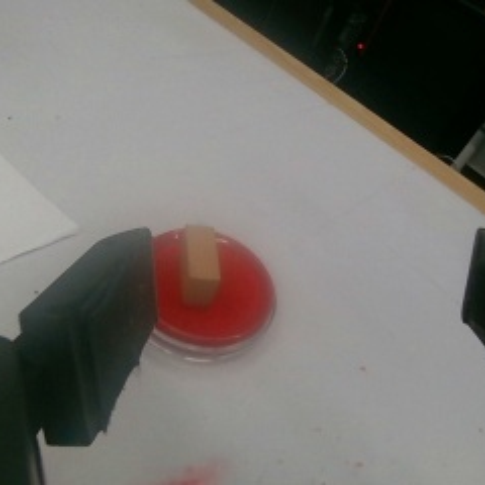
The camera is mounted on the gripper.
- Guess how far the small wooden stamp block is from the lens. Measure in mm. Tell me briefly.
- The small wooden stamp block sits about 203mm away.
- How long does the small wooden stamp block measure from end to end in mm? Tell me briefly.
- It comes to about 39mm.
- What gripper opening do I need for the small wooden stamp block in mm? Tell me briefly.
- 17mm
